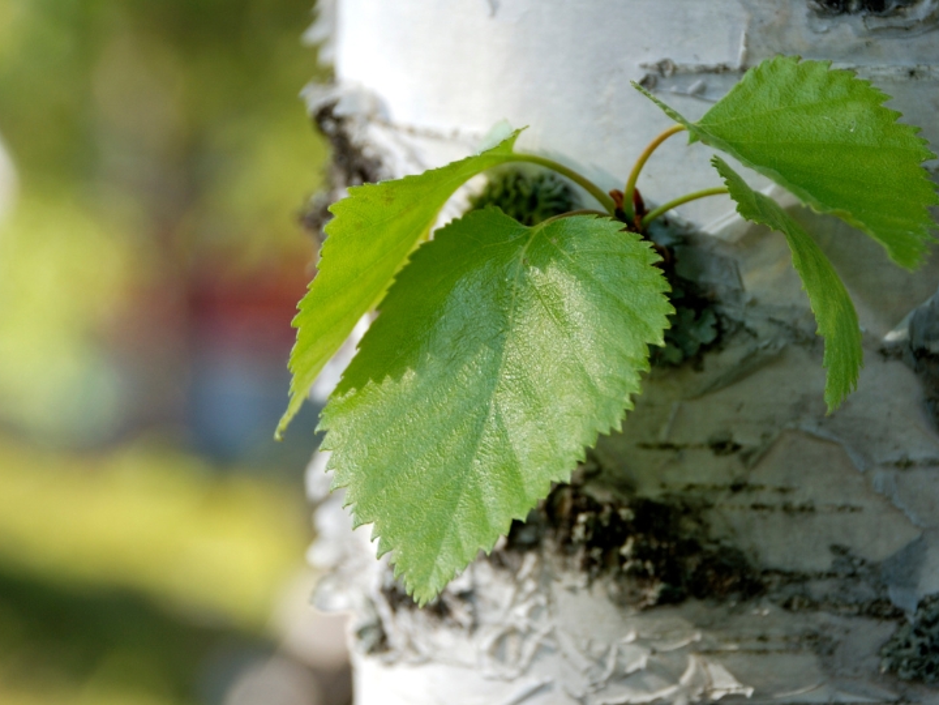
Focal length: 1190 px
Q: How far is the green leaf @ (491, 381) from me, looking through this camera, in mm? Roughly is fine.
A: 142
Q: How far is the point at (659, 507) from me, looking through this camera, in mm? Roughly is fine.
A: 169
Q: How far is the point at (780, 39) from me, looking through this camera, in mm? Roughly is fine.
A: 159
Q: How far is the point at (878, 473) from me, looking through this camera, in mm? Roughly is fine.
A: 165
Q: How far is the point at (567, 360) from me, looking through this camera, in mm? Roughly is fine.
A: 139
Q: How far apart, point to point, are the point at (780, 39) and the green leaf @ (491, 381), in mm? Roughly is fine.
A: 61
